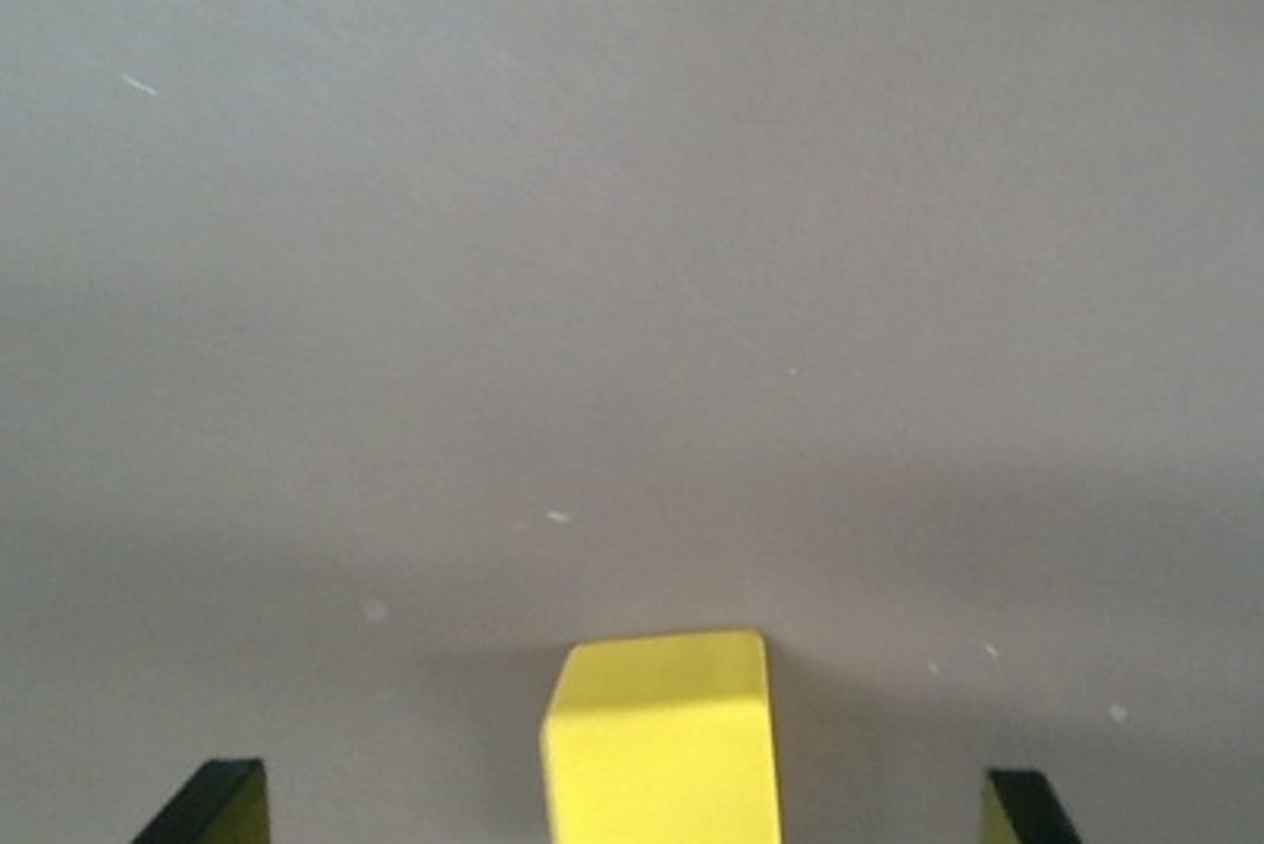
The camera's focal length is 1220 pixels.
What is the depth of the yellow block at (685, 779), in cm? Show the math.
True span ≈ 5.0 cm
Edge pixels: (548, 793), (776, 770)
Span in pixels = √((776 - 548)² + (793 - 770)²) = 229 px
Distance from the camera = focal length · true span / span in pixels = 1220 · 5.0 / 229 = 26.6 cm
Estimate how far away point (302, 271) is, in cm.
30.3
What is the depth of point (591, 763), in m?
0.26
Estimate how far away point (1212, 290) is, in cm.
29.4
